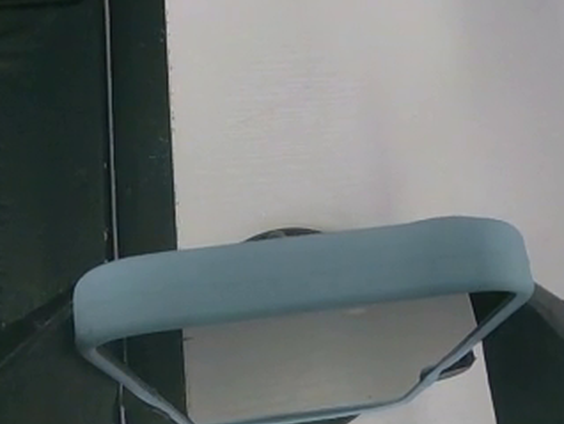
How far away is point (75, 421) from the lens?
0.113 m

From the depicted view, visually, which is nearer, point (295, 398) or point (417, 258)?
point (417, 258)

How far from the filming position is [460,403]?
37.4cm

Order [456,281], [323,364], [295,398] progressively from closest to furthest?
[456,281]
[323,364]
[295,398]

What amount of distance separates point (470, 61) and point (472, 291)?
0.333 meters

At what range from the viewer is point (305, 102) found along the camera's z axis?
405 millimetres

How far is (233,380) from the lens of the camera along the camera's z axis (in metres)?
0.145

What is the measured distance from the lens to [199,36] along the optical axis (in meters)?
0.413

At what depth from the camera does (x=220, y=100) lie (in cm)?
40.6

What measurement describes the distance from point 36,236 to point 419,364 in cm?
28.8

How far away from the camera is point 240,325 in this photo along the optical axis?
0.338 ft

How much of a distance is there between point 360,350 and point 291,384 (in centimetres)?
3.3

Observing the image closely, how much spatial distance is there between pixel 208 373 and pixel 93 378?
0.071 feet

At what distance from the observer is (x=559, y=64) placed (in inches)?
15.98

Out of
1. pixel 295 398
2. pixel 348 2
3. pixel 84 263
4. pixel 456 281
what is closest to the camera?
pixel 456 281

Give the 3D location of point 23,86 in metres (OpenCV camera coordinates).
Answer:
(-0.148, -0.073, 0.403)

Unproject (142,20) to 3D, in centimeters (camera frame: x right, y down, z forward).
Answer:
(-8.3, -11.5, 41.6)

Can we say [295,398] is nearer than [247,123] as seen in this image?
Yes

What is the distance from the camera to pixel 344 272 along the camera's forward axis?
0.100m

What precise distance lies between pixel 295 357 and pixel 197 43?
313 mm

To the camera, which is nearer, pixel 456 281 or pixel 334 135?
pixel 456 281

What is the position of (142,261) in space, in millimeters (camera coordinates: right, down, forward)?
(-20, 7, 102)

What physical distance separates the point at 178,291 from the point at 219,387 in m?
0.056
